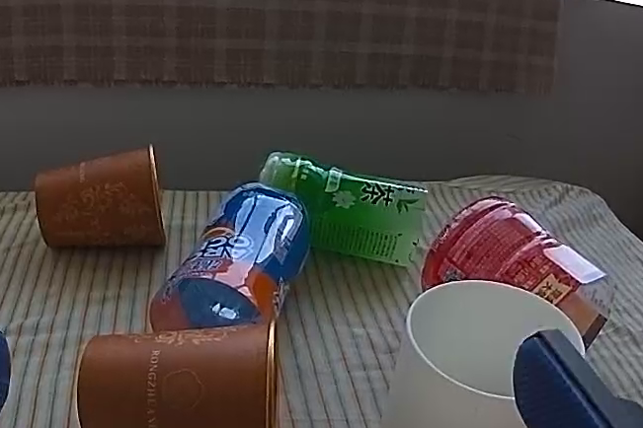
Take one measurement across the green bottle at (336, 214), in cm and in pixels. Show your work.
True span ≈ 5.4 cm
Edge pixels: (328, 249), (348, 172)
Apparent span = √((348 - 328)² + (249 - 172)²) = 80 px
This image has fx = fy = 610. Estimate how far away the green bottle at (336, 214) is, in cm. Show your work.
Depth = focal length · true span / apparent span = 610 · 5.4 / 80 = 41.2 cm
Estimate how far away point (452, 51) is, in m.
0.610
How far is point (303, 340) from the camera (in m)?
0.342
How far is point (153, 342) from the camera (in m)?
0.249
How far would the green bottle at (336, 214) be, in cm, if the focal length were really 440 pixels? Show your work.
Depth = focal length · true span / apparent span = 440 · 5.4 / 80 = 29.7 cm
